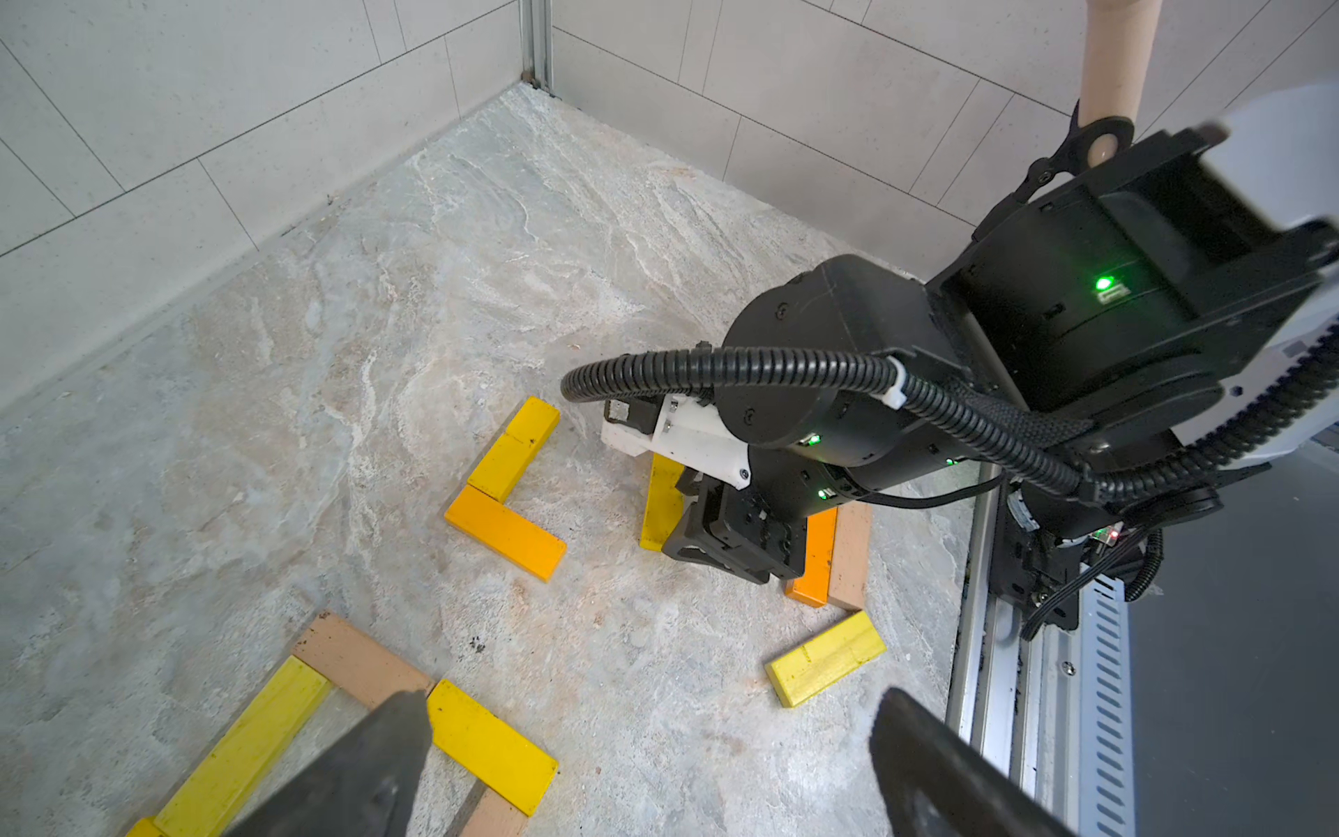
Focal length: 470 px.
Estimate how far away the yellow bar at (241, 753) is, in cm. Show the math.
Actual span ≈ 3.1 cm
Endpoints: (222, 737), (265, 773)
Span in pixels = √((265 − 222)² + (773 − 737)²) = 56 px
Depth = focal length × actual span ÷ span in pixels = 470 × 3.1 ÷ 56 = 26.0 cm
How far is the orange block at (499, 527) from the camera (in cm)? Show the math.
Actual span ≈ 8.8 cm
Endpoints: (455, 500), (557, 564)
Span in pixels = √((557 − 455)² + (564 − 500)²) = 120 px
Depth = focal length × actual span ÷ span in pixels = 470 × 8.8 ÷ 120 = 34.5 cm
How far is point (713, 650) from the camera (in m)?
0.340
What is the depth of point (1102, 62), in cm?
32.3
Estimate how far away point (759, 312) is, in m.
0.189
